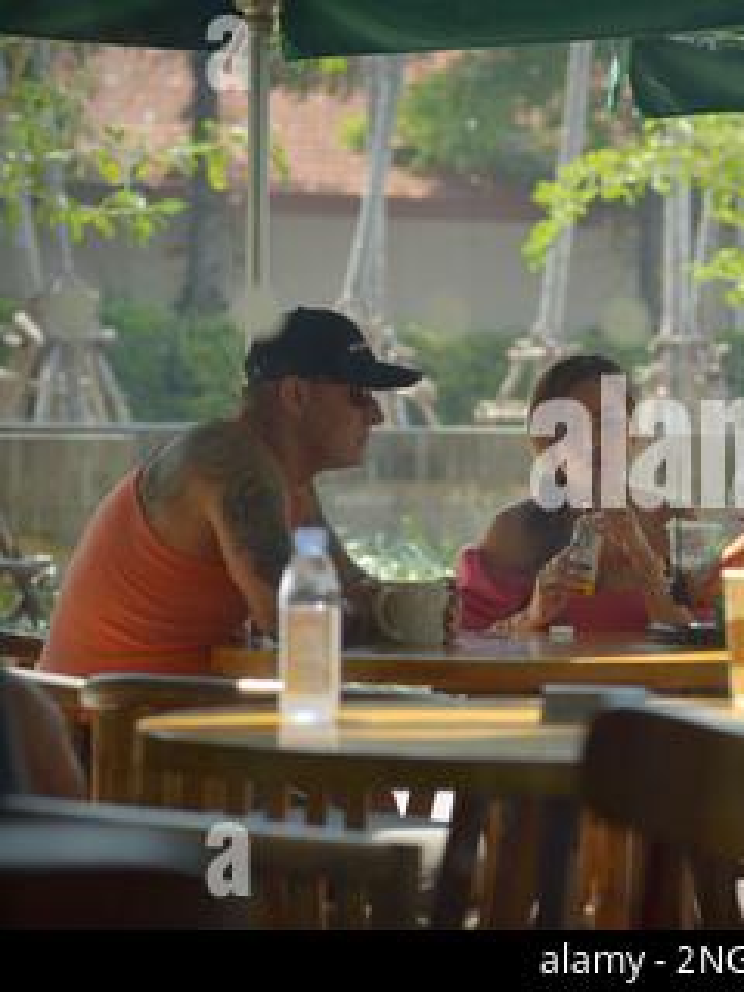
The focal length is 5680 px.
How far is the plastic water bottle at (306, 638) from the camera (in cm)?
771.9
